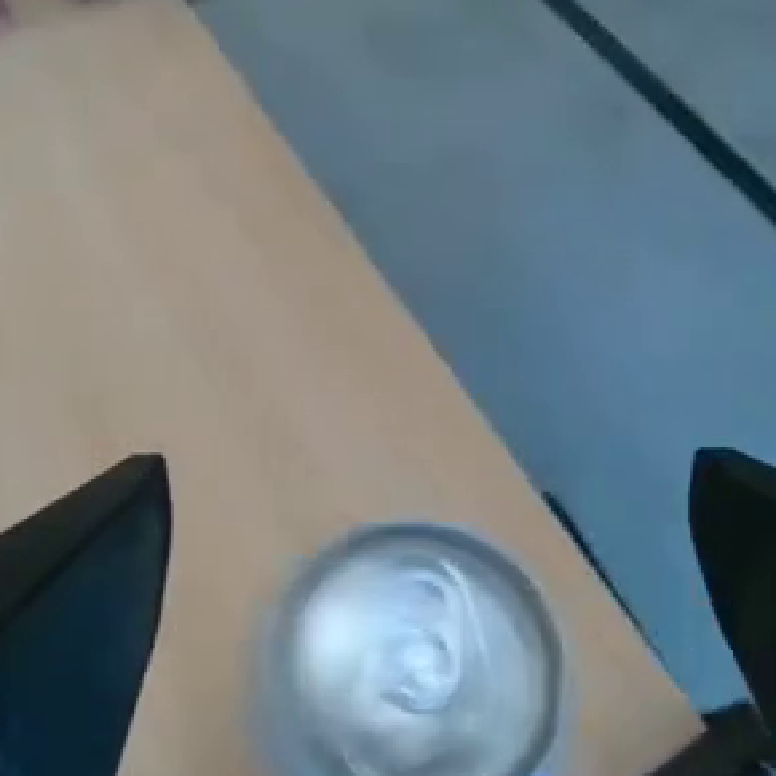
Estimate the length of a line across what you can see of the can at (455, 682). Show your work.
Real size ≈ 5.6 cm
Opposite edges: (260, 682), (565, 682)
Size in pixels = 565 − 260 = 305 px
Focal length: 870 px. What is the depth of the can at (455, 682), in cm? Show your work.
Depth = focal length × real size / size in pixels = 870 × 5.6 / 305 = 16.0 cm
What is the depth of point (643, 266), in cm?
151.2
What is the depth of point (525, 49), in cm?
177.6
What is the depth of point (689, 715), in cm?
27.3
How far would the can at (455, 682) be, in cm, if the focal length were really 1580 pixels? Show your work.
Depth = focal length × real size / size in pixels = 1580 × 5.6 / 305 = 29.0 cm
